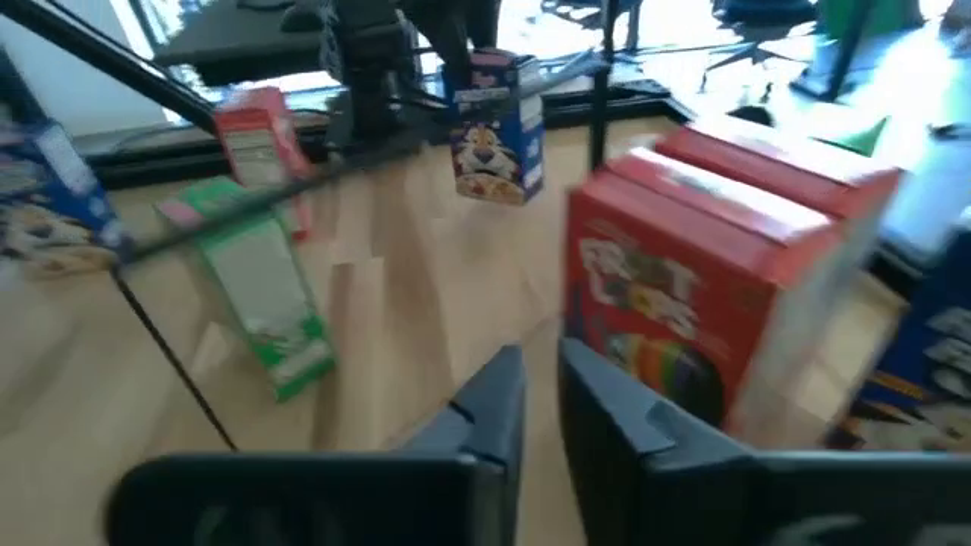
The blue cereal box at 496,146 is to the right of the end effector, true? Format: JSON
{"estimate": false}
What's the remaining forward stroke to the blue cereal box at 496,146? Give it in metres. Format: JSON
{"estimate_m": 0.35}
